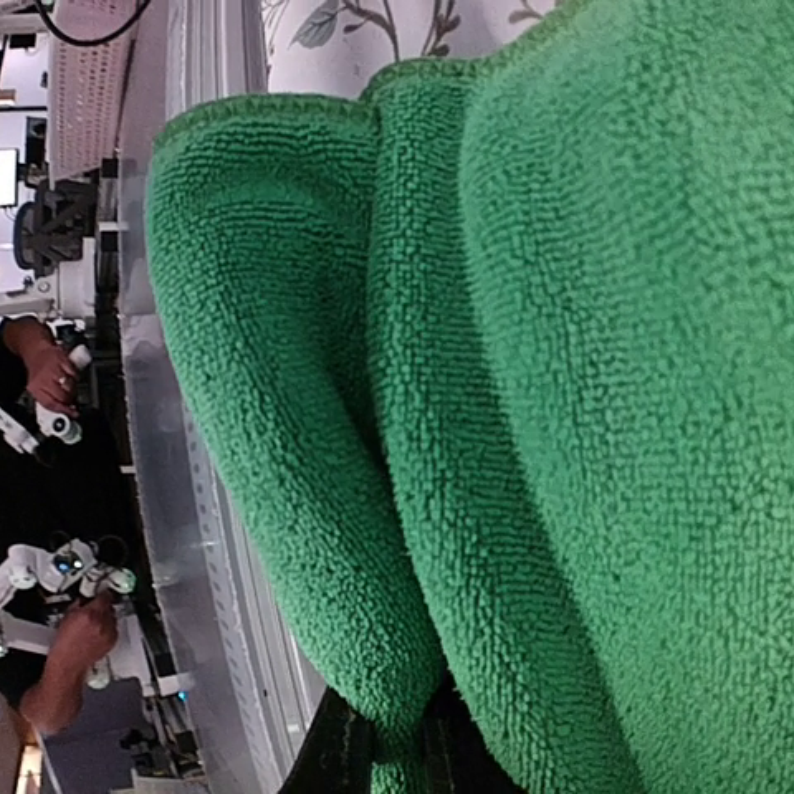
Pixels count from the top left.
Aim at the green towel at (543,326) image vertical direction: up
the green towel at (543,326) left-right relation to gripper: right
